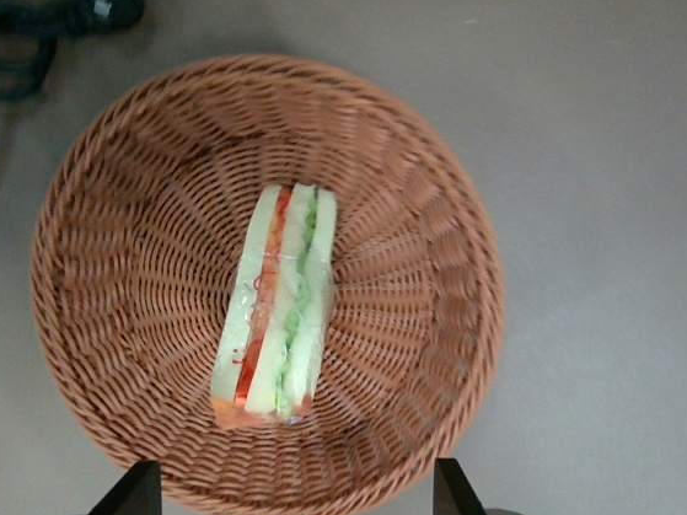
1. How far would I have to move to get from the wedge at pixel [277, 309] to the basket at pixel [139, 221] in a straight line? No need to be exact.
around 130 millimeters
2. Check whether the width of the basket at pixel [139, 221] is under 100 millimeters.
no
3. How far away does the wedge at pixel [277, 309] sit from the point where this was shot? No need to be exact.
around 271 millimeters
